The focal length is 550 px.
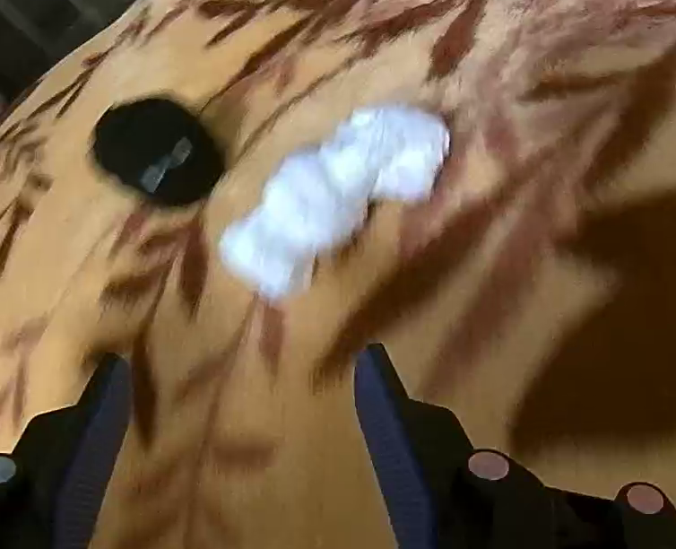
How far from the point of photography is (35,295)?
0.301 metres

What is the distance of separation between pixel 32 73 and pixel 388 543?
2.802 ft

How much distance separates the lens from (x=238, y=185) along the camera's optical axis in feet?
0.836

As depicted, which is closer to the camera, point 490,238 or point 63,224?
point 490,238

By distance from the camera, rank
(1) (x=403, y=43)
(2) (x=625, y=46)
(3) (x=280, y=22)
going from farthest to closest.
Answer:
(3) (x=280, y=22), (1) (x=403, y=43), (2) (x=625, y=46)

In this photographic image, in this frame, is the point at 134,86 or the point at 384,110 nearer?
the point at 384,110

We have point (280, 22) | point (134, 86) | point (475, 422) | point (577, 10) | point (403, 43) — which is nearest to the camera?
point (475, 422)

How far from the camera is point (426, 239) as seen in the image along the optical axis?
7.57 inches

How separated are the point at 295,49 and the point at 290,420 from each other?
20.0 centimetres

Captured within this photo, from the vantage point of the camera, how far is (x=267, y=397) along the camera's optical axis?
19.8 centimetres

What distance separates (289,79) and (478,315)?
169 mm

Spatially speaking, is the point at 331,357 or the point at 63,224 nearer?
the point at 331,357

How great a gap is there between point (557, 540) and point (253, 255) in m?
0.145

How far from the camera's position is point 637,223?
155 millimetres

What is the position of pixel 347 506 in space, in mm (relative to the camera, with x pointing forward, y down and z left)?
(166, 74, -5)

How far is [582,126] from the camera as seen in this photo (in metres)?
0.177

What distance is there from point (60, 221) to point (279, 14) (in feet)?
0.654

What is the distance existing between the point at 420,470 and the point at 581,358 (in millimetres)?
88

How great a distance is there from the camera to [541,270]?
0.167 m

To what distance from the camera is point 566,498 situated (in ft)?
0.270

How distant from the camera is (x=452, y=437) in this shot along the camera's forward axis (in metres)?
0.093

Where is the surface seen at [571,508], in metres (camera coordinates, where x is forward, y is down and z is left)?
(0.080, 0.039, -0.040)

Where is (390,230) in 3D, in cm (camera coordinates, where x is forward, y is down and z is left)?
(20.1, -1.6, -1.9)
